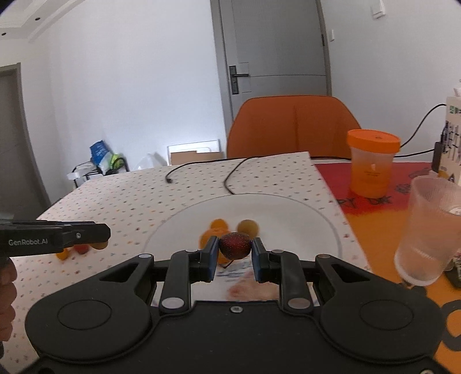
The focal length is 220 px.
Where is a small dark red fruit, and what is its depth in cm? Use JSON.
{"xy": [234, 244], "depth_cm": 12.9}
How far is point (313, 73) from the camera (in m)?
1.428
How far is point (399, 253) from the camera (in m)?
0.184
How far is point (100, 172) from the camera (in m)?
1.757
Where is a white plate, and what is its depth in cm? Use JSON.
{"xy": [290, 225], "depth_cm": 25.6}
